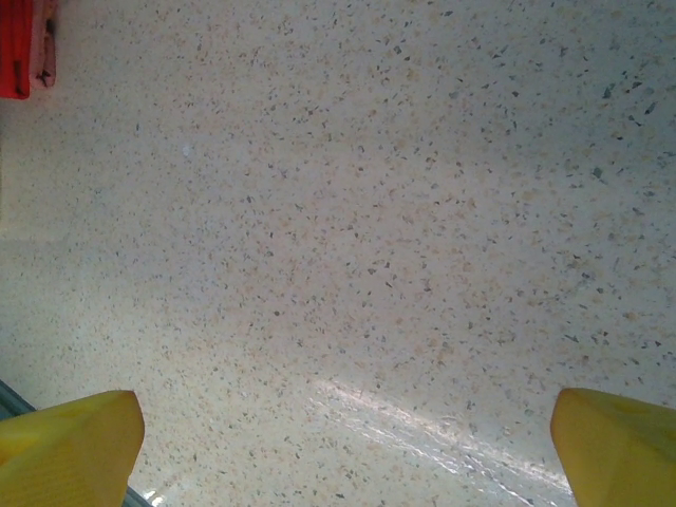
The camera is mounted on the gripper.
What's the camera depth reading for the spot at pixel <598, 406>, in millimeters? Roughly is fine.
It's about 79 millimeters away.
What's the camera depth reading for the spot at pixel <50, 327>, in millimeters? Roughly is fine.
It's about 410 millimeters away.
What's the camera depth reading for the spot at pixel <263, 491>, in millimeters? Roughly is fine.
It's about 264 millimeters away.
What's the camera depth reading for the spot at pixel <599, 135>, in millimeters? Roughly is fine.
It's about 164 millimeters away.
